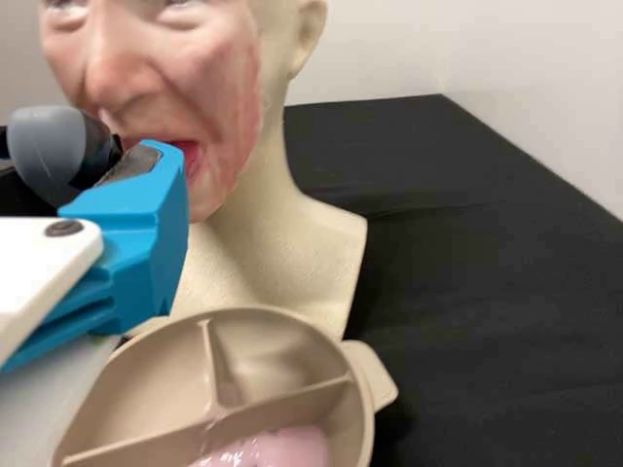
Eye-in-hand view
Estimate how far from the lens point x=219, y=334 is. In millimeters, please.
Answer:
approximately 308 mm
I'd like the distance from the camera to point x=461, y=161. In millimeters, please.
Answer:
approximately 608 mm
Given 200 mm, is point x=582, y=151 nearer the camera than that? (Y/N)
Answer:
N
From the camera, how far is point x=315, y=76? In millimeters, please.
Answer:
approximately 921 mm
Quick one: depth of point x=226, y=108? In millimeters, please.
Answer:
approximately 221 mm
